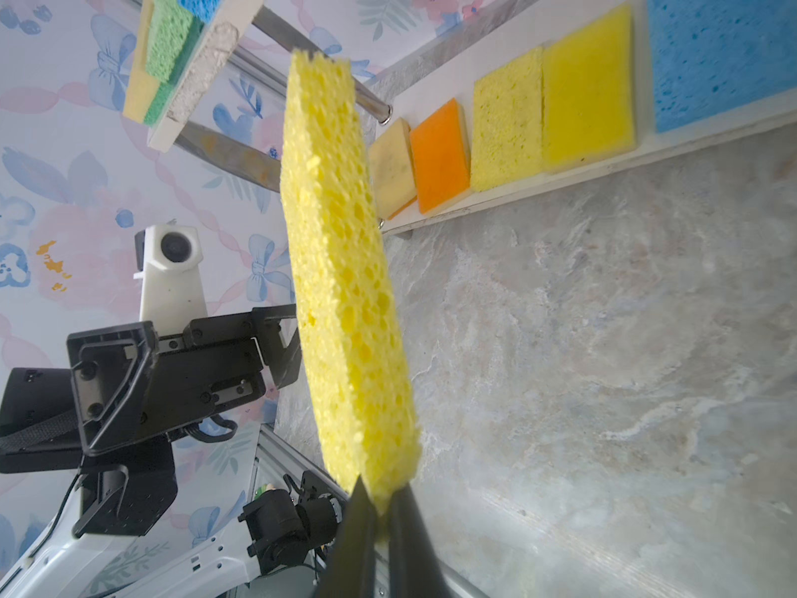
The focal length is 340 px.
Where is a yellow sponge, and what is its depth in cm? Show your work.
Position in the image: (588, 71)
Endpoints: (585, 27), (590, 162)
Span in pixels = sqrt((590 - 585)**2 + (162 - 27)**2) = 135 px
Physical span ~ 11.5 cm
Depth = focal length * physical span / span in pixels = 340 * 11.5 / 135 = 29.0 cm
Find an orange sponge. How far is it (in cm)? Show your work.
Position in the image: (439, 138)
Endpoints: (435, 112), (447, 207)
Span in pixels = sqrt((447 - 435)**2 + (207 - 112)**2) = 96 px
Physical span ~ 11.8 cm
Depth = focal length * physical span / span in pixels = 340 * 11.8 / 96 = 41.8 cm
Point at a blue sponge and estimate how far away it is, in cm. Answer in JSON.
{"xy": [731, 53], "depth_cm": 23.0}
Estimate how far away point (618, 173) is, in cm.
33.8
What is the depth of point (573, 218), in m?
0.363
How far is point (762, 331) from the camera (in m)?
0.255
